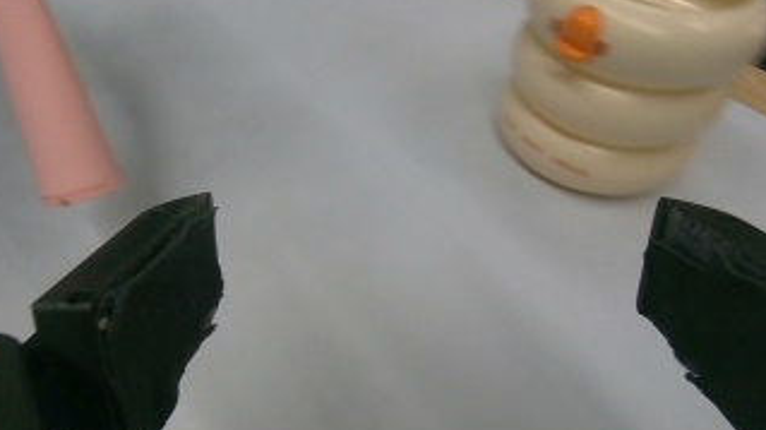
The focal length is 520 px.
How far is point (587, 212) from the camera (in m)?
0.259
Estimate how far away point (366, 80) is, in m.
0.326
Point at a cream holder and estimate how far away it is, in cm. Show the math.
Location: (615, 116)
Edge pixels: (514, 70), (703, 127)
Size in the image = √((703 - 514)² + (127 - 70)²) = 197 px
True size ≈ 8.8 cm
Depth = focal length × true size / size in the image = 520 × 8.8 / 197 = 23.2 cm
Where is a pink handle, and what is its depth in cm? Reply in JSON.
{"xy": [78, 174], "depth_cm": 18.2}
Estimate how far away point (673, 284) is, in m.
0.083
